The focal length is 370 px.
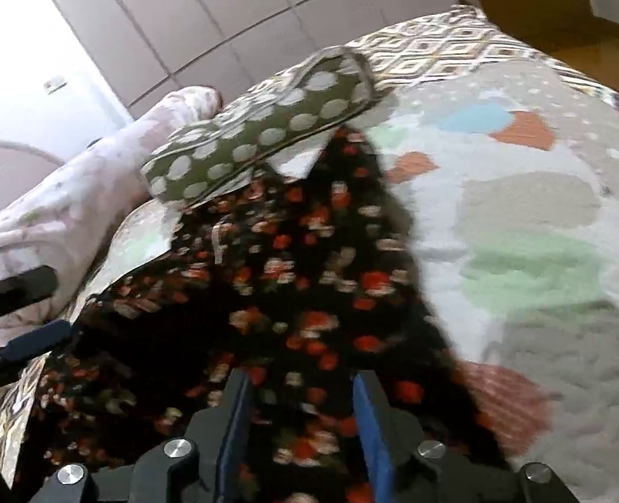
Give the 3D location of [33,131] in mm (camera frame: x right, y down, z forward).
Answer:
(-1487, -696, 1487)

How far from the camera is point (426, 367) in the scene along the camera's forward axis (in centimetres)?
17.7

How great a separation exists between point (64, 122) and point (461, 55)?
2086mm

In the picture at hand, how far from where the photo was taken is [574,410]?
13.5cm

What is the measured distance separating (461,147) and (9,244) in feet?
2.411

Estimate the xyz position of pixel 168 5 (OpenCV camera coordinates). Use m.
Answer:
(-0.833, -1.520, 1.725)

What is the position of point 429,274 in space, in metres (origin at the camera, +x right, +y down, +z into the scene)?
(0.086, 0.016, 0.250)

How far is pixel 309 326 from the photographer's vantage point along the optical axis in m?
0.233

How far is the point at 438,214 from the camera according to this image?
0.966 ft

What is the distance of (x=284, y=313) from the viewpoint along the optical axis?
0.846 ft

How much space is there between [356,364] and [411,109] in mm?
414

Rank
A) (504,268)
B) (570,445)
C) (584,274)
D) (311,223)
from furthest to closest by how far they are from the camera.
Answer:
(311,223) > (504,268) > (584,274) > (570,445)

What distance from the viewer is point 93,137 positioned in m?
1.906

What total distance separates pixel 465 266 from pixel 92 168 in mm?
766

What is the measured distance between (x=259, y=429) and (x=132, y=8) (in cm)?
249.2

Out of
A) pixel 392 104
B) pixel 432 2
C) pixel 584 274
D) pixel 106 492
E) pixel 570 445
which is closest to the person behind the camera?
pixel 106 492

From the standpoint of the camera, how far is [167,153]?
0.553 meters

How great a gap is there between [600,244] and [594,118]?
20.0cm

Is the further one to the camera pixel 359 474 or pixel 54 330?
pixel 54 330

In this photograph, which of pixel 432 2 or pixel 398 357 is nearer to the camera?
pixel 398 357

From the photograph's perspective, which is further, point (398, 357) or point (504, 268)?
point (504, 268)

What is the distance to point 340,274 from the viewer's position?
0.248m

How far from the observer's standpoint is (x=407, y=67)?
0.681 m
